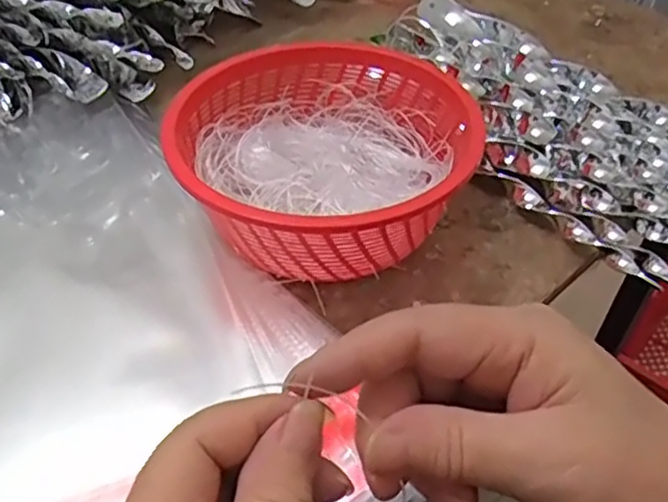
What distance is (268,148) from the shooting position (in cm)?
43.1

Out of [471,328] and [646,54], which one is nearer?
[471,328]

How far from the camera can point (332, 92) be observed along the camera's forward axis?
18.40 inches

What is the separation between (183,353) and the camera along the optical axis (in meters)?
0.35

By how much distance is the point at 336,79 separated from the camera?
46.2 centimetres

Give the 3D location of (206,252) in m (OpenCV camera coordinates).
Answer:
(-0.075, 0.001, 0.394)

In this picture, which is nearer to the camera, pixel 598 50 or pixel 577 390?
pixel 577 390

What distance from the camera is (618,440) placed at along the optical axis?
0.19m

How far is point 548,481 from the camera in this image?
189 millimetres

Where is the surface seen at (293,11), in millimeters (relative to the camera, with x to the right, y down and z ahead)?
(-39, -230, 643)

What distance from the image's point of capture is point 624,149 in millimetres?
447

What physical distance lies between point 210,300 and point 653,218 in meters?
0.28

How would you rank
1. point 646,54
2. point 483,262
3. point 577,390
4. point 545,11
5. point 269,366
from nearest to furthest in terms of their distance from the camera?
point 577,390
point 269,366
point 483,262
point 646,54
point 545,11

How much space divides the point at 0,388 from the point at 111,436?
65 mm

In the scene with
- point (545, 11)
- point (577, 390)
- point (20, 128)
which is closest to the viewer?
point (577, 390)

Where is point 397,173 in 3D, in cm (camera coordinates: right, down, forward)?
(4.2, -5.1, 44.2)

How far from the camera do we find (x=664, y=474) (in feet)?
0.62

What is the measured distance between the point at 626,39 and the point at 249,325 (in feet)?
1.54

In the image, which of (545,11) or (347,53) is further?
(545,11)

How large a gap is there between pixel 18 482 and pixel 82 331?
82 mm

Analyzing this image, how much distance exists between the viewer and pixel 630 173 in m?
0.44

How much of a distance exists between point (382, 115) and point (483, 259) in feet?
0.41

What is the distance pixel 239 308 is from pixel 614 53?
1.401 ft
